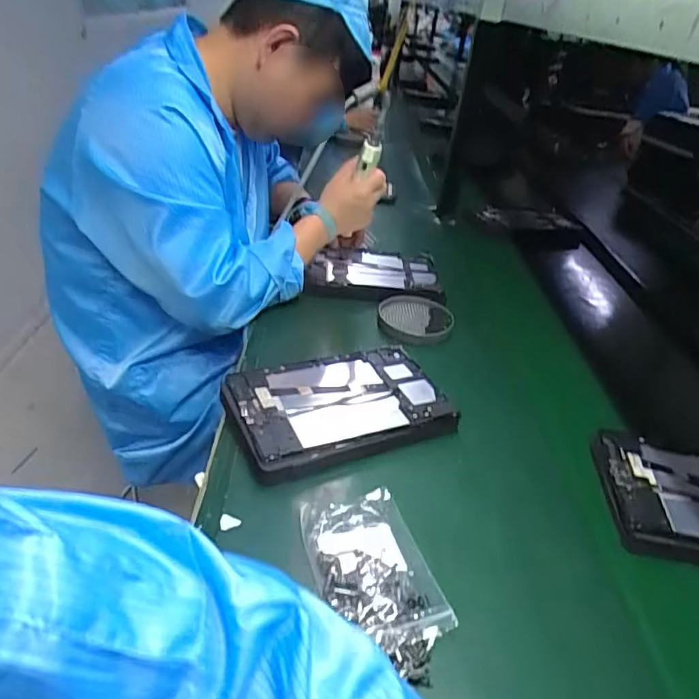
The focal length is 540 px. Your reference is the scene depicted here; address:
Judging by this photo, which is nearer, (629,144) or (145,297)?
(145,297)

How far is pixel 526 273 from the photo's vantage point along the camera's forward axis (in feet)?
4.27

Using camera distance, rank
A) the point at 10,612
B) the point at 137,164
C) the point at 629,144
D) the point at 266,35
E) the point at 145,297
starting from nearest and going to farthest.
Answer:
the point at 10,612
the point at 137,164
the point at 145,297
the point at 266,35
the point at 629,144

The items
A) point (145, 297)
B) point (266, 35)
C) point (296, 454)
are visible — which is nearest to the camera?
point (296, 454)

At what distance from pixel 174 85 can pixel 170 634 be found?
2.400ft

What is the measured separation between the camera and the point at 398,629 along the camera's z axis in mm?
422

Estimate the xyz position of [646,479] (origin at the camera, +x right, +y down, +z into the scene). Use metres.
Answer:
(0.322, 0.141, 0.590)

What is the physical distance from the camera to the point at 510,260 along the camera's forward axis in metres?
1.30

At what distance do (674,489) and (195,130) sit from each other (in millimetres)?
718

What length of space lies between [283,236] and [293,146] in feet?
3.31

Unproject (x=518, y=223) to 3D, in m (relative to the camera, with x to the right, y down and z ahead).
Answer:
(0.414, -0.309, 1.330)

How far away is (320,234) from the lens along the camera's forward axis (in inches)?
35.07

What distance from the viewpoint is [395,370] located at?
703 mm

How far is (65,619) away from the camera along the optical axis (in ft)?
0.69

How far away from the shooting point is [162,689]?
0.24 metres

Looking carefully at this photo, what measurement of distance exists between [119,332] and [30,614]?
710 mm

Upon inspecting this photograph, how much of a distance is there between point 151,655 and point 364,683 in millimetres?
108

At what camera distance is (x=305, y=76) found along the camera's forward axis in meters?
1.03

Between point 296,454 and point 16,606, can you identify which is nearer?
point 16,606

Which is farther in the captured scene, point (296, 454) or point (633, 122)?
point (633, 122)

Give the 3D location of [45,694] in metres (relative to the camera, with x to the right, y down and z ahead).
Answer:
(-0.115, 0.131, 0.206)

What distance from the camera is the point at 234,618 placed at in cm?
24.7

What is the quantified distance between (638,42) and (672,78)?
1854 millimetres
